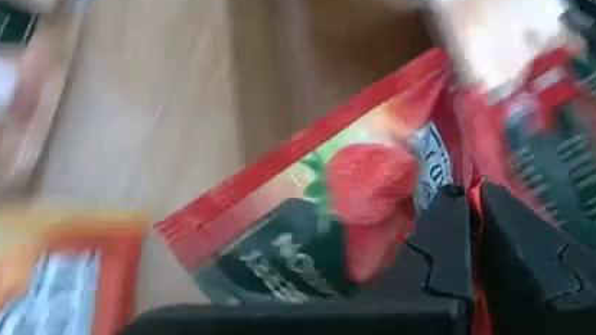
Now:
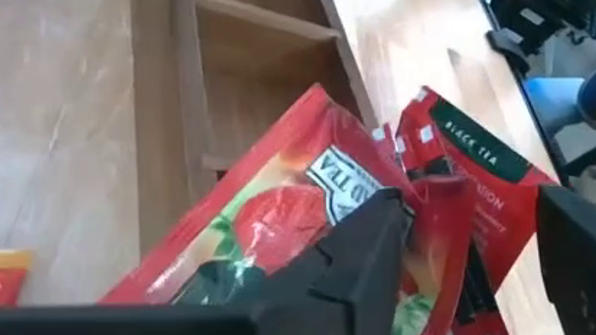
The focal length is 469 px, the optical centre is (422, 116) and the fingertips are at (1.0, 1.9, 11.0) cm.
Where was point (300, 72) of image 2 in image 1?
[384, 45]
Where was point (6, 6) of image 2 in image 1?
out of view
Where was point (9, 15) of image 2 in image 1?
out of view
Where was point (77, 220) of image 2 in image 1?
[183, 187]
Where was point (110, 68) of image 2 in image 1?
[209, 37]
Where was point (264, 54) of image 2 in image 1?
[353, 23]
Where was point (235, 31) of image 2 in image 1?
out of view
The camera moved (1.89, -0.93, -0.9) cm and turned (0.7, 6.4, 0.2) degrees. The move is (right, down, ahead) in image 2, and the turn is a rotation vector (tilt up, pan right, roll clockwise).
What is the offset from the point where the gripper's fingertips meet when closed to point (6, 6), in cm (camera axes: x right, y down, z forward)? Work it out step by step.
Match in image 1: out of view, so can't triangulate
Depth by eye ≈ 17.7 cm
Right of the camera ≈ -15.9 cm
Down from the camera ≈ -4.2 cm
Offset = (right, down, depth) - fingertips = (-15.9, -4.2, 17.7) - (1.0, 1.9, 11.0) = (-16.9, -6.1, 6.7) cm
Is that point where the fingertips would close? no
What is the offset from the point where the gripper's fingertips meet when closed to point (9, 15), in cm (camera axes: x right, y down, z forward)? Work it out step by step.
Match in image 1: out of view, so can't triangulate
Depth by eye ≈ 17.6 cm
Right of the camera ≈ -15.7 cm
Down from the camera ≈ -3.9 cm
Offset = (right, down, depth) - fingertips = (-15.7, -3.9, 17.6) - (1.0, 1.9, 11.0) = (-16.7, -5.8, 6.6) cm
Is that point where the fingertips would close? no
